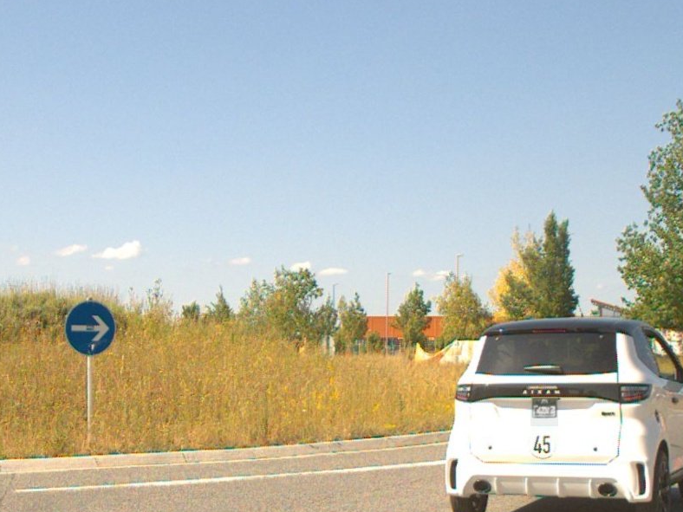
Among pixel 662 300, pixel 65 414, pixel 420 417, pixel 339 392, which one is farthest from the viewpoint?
pixel 662 300

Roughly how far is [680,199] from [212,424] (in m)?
42.4

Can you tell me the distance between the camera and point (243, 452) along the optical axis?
14.9 metres

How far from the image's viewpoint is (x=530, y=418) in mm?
9786

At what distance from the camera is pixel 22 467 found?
13472 millimetres

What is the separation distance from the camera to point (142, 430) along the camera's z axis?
49.1ft

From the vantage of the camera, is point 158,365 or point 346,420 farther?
point 158,365

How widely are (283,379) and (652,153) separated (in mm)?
37682

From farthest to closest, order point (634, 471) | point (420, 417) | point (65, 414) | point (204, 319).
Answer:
point (204, 319), point (420, 417), point (65, 414), point (634, 471)

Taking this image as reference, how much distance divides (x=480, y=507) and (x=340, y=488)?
88.5 inches

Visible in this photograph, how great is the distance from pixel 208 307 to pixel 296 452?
12405mm

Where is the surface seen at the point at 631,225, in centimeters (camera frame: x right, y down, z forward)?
(1116, -109, 5544)

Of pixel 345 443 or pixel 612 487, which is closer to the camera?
pixel 612 487

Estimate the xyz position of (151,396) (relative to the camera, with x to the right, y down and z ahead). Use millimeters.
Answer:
(-2434, 1721, 17794)

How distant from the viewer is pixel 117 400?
1680 centimetres

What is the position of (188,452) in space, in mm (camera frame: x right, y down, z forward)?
(-1600, 1964, 14559)

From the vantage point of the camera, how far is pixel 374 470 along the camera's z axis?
1384 centimetres

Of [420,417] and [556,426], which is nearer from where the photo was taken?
[556,426]

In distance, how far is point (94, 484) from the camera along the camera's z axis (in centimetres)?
1237

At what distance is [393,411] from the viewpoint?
18410mm

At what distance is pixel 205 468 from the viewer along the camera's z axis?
13861 millimetres

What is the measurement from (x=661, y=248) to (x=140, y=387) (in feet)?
133

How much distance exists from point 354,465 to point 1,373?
627 centimetres
